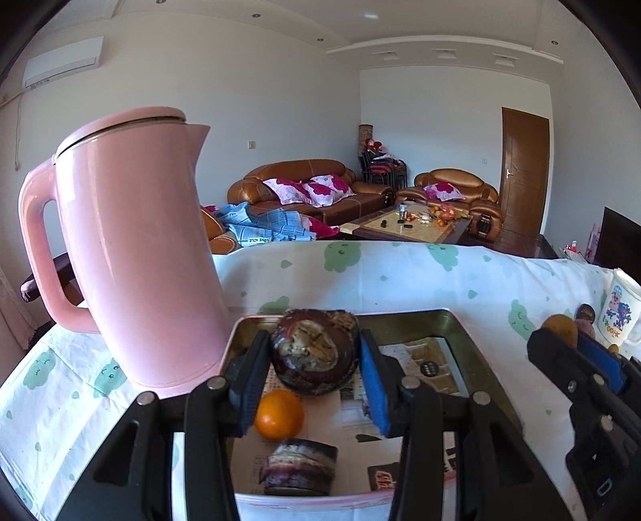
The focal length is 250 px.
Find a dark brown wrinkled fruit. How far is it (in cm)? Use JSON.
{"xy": [315, 351], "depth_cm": 9.9}
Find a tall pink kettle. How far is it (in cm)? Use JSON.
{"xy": [132, 256], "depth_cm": 13.5}
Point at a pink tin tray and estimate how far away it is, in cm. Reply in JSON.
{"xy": [480, 374], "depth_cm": 14.9}
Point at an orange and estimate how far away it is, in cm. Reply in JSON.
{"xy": [279, 414], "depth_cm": 13.9}
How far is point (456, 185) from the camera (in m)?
3.035
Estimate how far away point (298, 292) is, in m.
0.278
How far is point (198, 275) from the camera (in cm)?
18.7
